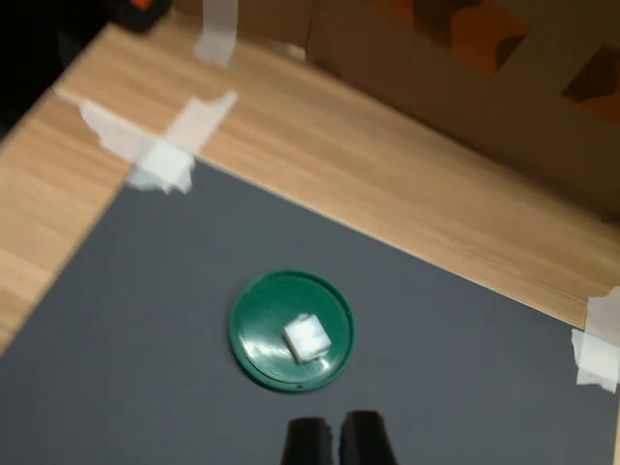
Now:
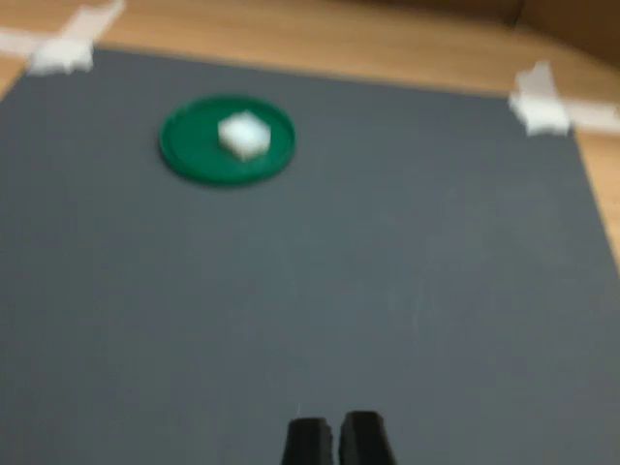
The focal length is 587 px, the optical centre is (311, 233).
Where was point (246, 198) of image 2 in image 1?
[291, 409]
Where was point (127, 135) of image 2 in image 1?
[202, 298]
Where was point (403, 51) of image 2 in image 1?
[487, 237]
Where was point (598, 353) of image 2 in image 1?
out of view
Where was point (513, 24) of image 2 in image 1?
[610, 217]
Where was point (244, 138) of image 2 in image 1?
[306, 340]
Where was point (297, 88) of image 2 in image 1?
[372, 268]
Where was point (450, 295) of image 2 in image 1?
out of view
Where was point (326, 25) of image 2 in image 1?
[421, 180]
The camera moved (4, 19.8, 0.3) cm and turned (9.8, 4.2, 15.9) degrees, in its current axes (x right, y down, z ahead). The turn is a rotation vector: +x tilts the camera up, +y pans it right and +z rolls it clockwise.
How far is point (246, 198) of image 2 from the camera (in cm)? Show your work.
In image 1: (291, 409)
Lens distortion: small
With the camera's turn undone = (291, 409) rotated by (-9.8, -4.2, -15.9) degrees = (313, 530)
Disparity in y = 530 - 198 = 332 px
Pixels from centre = 530 - 233 = 297 px
Depth = (focal length * move down - pixels from centre * move ahead) / disparity = (587 * 19.8 - 297 * 0.3) / 332 = (11622.6 - 89.1) / 332 = 11533.5 / 332 = 34.7 cm
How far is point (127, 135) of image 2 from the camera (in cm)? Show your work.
In image 1: (202, 298)
Lens distortion: small
With the camera's turn undone = (202, 298) rotated by (-9.8, -4.2, -15.9) degrees = (190, 439)
Disparity in y = 439 - 135 = 304 px
Pixels from centre = 439 - 233 = 206 px
Depth = (focal length * move down - pixels from centre * move ahead) / disparity = (587 * 19.8 - 206 * 0.3) / 304 = (11622.6 - 61.8) / 304 = 11560.8 / 304 = 38.0 cm
